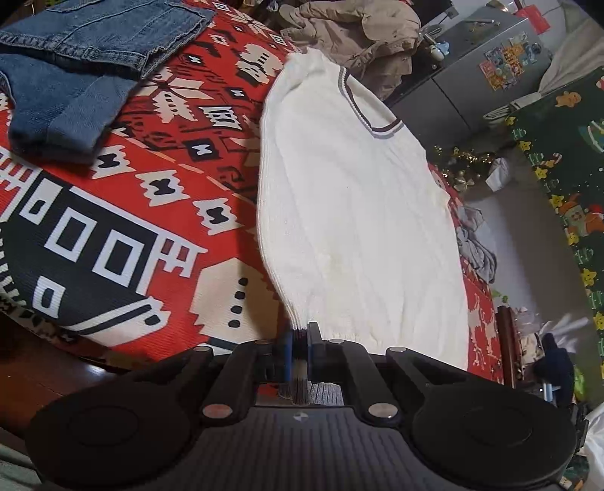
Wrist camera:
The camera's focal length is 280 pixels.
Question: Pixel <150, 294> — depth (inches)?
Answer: 5.4 in

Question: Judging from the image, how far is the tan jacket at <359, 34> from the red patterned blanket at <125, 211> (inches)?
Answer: 41.8 in

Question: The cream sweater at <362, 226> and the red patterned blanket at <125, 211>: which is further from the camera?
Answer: The cream sweater

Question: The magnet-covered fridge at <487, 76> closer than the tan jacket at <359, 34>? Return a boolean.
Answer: False

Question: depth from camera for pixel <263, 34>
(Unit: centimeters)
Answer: 36.3 cm

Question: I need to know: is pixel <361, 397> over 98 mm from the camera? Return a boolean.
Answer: False

